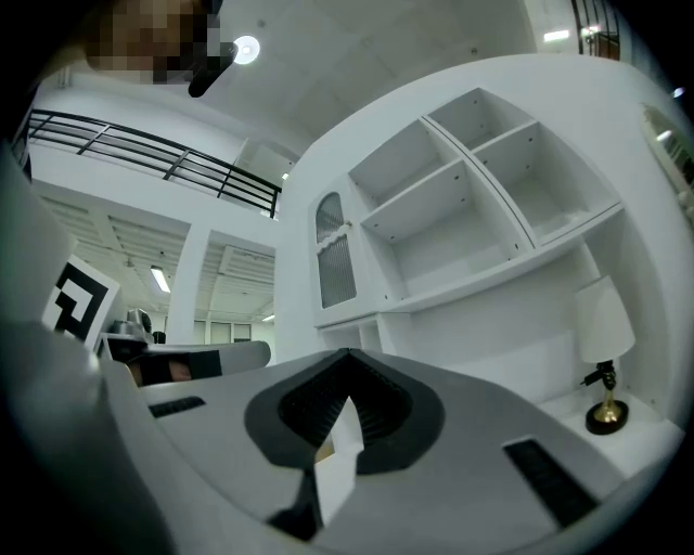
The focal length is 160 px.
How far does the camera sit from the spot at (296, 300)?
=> Roughly 4.4 feet.
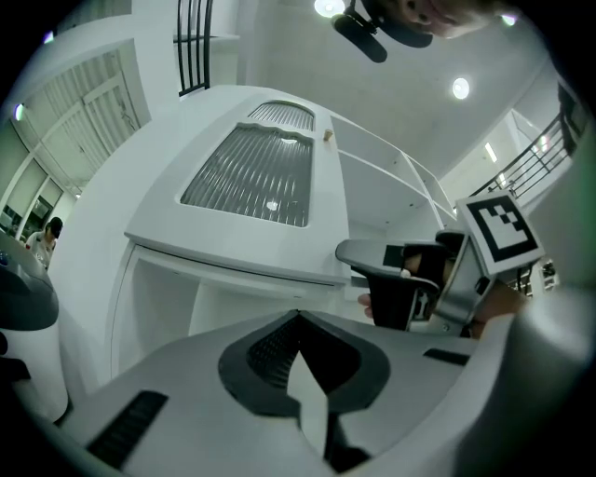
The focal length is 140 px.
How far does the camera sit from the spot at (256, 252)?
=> Roughly 0.5 feet.
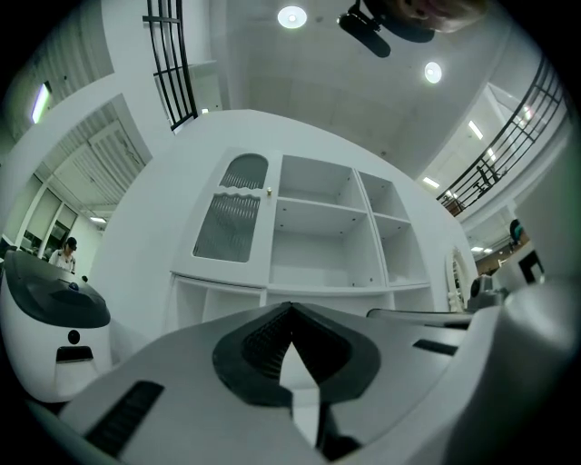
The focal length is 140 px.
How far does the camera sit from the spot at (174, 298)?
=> Roughly 1.0 feet.
